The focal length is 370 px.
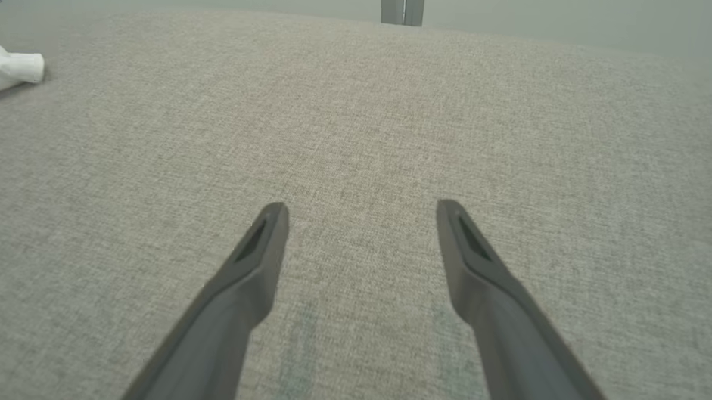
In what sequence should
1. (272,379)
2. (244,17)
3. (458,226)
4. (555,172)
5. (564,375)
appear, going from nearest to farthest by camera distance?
(564,375), (458,226), (272,379), (555,172), (244,17)

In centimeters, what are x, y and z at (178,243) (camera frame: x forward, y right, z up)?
(15.3, -7.4, -1.8)

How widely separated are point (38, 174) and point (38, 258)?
0.190ft

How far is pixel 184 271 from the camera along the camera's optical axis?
0.473ft

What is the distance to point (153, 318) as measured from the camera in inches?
5.20

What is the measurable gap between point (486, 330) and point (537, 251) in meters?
0.086

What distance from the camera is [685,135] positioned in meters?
0.203

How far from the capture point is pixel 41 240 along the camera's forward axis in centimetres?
15.5

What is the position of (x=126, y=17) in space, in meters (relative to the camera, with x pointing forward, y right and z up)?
(0.316, -0.207, 0.164)

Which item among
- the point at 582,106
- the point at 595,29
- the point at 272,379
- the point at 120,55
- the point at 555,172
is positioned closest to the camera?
the point at 272,379

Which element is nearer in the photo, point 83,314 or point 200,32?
point 83,314

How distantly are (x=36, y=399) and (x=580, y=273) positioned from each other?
0.195 meters

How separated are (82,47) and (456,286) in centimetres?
33.3

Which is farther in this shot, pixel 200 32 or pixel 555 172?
pixel 200 32

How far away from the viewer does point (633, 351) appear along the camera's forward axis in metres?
0.125

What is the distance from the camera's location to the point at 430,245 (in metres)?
0.151

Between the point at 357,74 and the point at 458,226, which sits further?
the point at 357,74

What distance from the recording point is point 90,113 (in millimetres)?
214

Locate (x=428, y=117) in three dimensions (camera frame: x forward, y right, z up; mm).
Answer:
(208, 41, 46)

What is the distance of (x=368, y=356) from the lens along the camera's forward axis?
0.408 feet

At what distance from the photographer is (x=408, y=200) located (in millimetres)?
166

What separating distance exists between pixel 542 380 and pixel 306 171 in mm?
136

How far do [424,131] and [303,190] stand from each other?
74 mm
